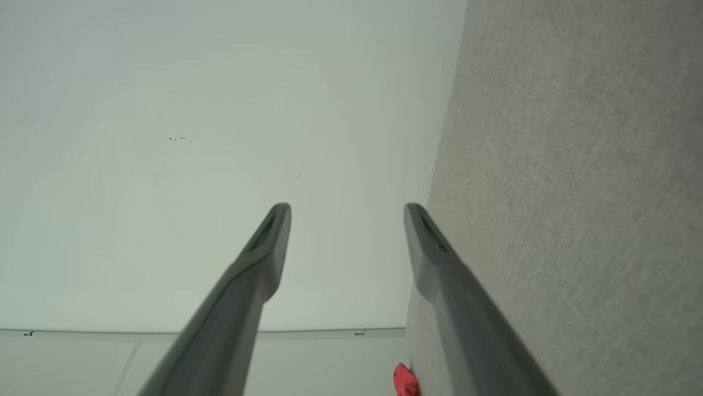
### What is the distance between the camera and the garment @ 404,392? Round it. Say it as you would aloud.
fifty centimetres

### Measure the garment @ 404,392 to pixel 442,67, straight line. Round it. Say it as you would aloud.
fifty-eight centimetres

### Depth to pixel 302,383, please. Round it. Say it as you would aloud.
ninety-one centimetres

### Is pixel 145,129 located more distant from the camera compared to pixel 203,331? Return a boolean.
true

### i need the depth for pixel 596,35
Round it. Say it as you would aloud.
fourteen centimetres

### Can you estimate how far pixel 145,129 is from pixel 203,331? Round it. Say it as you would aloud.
sixty-nine centimetres

